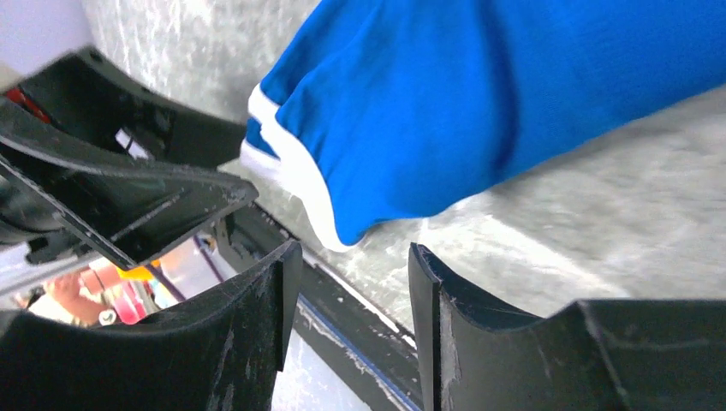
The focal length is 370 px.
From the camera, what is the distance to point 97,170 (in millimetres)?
178

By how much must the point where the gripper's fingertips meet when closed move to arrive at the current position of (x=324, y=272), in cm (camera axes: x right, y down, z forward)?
(-2.9, 3.5, 14.0)

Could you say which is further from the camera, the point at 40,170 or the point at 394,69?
the point at 40,170

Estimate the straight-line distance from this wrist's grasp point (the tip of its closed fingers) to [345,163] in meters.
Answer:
0.055

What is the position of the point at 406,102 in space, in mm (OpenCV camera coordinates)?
(14, -40, 147)

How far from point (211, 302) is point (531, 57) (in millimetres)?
111

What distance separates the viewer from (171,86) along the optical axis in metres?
0.377

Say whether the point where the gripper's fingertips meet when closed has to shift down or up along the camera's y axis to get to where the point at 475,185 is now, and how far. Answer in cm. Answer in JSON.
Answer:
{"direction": "up", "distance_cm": 2.6}

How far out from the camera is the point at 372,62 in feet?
0.494

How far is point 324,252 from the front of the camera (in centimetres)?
27.9

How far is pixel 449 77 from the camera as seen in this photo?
130mm

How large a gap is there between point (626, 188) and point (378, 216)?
3.95 inches

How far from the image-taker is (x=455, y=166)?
14.2 centimetres

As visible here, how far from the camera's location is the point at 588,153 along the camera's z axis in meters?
0.125

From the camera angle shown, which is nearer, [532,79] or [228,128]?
[532,79]

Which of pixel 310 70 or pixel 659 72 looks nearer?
pixel 659 72

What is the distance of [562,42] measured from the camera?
0.335 feet

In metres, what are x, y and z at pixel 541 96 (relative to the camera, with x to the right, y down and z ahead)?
(0.053, -0.033, 0.113)

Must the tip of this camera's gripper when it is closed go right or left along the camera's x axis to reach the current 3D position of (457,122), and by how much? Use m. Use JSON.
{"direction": "right", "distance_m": 0.037}

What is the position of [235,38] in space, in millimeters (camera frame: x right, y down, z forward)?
(-93, -115, 257)

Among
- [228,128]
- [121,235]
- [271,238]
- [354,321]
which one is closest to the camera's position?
[121,235]

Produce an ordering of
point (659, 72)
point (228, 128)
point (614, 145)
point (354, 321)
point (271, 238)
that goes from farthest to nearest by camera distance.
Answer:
point (271, 238) > point (354, 321) > point (228, 128) > point (614, 145) > point (659, 72)

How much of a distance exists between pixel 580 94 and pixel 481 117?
3.0cm

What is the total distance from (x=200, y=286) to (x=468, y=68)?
1.870 feet

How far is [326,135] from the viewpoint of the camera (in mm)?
187

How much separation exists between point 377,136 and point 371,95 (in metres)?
0.018

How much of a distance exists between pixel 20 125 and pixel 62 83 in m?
0.062
